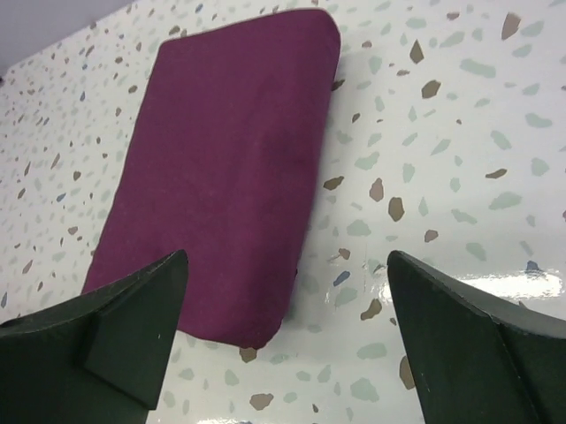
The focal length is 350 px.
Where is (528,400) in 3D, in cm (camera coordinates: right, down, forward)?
(4.5, 3.4, 6.4)

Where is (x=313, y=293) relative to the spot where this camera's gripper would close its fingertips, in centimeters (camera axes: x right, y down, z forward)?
(2.0, 4.4, 13.1)

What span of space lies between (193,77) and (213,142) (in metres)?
0.084

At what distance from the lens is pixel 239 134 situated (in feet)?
0.938

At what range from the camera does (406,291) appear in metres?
0.126

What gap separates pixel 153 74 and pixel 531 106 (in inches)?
13.66

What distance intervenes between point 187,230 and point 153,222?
0.041 m

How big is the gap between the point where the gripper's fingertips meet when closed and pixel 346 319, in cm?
13.5

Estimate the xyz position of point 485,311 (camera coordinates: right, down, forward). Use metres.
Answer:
(0.047, 0.022, 0.082)

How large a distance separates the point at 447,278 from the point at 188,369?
267mm

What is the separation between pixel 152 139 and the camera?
33.4 centimetres

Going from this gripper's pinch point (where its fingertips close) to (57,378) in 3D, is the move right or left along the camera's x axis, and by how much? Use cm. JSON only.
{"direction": "left", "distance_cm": 4.3}

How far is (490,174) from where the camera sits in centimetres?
25.3

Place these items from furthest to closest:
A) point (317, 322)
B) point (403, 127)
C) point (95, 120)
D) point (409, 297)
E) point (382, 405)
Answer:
point (95, 120), point (403, 127), point (317, 322), point (382, 405), point (409, 297)

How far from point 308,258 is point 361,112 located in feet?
0.468

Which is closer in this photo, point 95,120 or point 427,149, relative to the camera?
point 427,149

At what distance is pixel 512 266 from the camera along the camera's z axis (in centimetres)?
22.8

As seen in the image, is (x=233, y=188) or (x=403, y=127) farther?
(x=403, y=127)

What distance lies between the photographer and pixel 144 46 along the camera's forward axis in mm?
529

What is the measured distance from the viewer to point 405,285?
0.417ft

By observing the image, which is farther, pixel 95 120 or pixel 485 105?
pixel 95 120

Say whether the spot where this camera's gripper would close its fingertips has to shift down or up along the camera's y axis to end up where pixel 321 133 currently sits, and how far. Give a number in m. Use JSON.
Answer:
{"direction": "up", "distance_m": 0.090}

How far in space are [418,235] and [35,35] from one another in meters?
0.815

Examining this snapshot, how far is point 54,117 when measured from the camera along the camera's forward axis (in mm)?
578

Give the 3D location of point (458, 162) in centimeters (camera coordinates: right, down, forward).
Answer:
(12.9, -4.2, 26.6)

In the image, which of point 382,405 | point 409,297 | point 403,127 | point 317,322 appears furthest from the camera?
point 403,127

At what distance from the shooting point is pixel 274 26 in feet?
0.993
